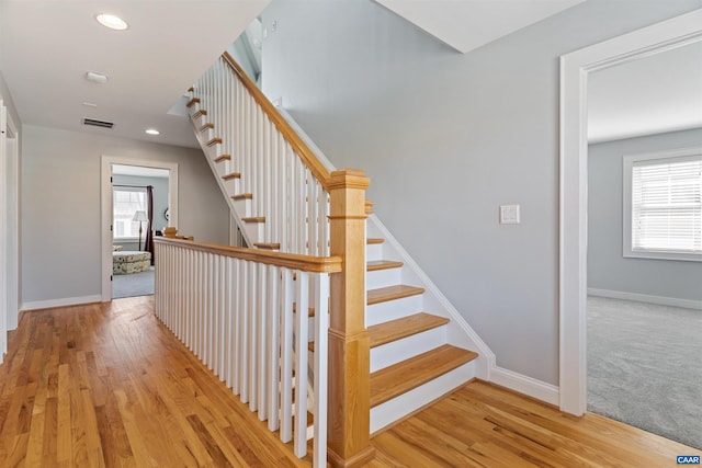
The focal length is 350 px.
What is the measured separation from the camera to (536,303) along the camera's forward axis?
2.04 metres

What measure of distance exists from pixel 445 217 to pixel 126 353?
2.67m

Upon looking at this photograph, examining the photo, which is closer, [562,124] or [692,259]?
[562,124]

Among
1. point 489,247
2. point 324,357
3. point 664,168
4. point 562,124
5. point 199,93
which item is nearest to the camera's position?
point 324,357

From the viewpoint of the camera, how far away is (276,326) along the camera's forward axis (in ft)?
5.30

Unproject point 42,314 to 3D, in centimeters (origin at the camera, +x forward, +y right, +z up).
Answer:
(405, -362, -94)

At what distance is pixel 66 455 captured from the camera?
58.9 inches

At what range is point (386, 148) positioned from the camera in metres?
3.02

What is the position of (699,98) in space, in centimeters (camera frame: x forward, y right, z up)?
(338, 341, 133)

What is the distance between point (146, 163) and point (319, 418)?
16.3 ft

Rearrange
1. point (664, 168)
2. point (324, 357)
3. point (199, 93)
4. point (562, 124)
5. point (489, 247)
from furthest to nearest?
point (664, 168)
point (199, 93)
point (489, 247)
point (562, 124)
point (324, 357)

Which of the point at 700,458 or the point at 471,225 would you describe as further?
the point at 471,225

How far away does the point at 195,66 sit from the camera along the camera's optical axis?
106 inches

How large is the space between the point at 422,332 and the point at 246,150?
6.46ft

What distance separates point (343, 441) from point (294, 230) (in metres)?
1.15

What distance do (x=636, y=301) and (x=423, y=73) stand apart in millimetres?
4492

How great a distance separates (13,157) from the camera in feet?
11.3

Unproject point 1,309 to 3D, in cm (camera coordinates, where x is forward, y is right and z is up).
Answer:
(251, -254, -55)

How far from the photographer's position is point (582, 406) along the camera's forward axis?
1848mm

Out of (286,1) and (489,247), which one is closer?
(489,247)

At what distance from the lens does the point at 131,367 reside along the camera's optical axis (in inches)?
95.6

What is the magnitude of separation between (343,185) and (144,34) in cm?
188

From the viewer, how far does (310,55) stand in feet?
13.2
